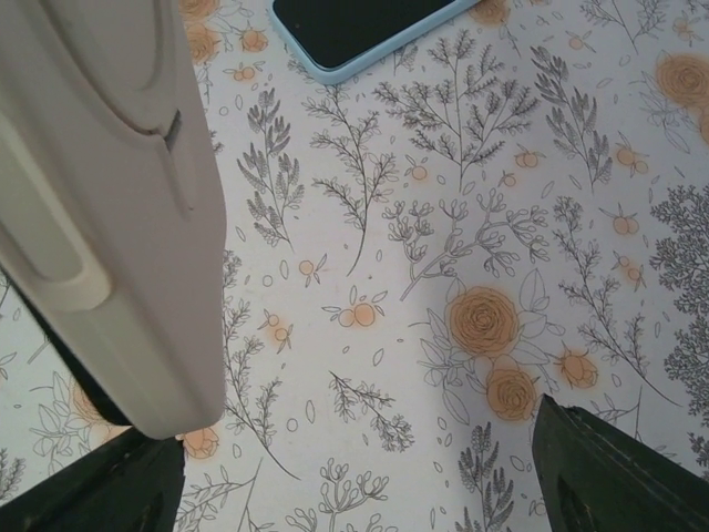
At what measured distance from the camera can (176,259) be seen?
3.04 inches

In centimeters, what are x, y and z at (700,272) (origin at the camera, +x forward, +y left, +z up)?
(27.1, -20.0, -0.4)

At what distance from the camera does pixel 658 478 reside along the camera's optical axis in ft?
0.211

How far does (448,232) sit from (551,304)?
7.0 centimetres

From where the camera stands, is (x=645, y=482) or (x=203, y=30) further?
(x=203, y=30)

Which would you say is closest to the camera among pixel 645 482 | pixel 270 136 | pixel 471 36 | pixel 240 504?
pixel 645 482

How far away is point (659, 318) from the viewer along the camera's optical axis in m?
0.263

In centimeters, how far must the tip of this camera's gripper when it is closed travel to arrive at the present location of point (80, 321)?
5.8

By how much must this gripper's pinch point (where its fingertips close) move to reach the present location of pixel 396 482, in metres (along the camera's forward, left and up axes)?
(0.141, -0.018, -0.074)

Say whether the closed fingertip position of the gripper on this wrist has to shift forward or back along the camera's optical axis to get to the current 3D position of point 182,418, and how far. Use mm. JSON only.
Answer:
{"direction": "back", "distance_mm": 19}

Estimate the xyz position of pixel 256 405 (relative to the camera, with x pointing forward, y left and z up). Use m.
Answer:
(0.247, 0.051, -0.072)

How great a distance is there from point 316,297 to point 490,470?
0.417ft

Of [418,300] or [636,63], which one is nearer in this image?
[418,300]

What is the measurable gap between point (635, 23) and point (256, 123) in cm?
26.9

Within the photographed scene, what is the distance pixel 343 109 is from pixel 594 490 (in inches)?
10.48

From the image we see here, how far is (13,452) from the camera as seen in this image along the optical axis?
240mm

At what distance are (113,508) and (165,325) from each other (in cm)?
3.3

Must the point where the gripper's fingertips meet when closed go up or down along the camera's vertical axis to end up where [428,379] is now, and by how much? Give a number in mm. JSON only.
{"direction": "down", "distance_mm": 25}

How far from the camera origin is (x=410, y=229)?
0.278m

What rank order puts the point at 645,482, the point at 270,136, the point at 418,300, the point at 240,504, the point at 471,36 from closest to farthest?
the point at 645,482
the point at 240,504
the point at 418,300
the point at 270,136
the point at 471,36

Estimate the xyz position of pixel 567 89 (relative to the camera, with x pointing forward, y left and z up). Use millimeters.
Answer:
(309, -139, 115)

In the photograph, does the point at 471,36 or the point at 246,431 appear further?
the point at 471,36

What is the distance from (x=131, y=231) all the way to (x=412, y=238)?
0.732 feet

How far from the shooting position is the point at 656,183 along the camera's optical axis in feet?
0.946

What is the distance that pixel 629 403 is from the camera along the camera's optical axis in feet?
0.815

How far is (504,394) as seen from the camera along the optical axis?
0.820 feet

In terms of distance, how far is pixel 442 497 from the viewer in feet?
0.769
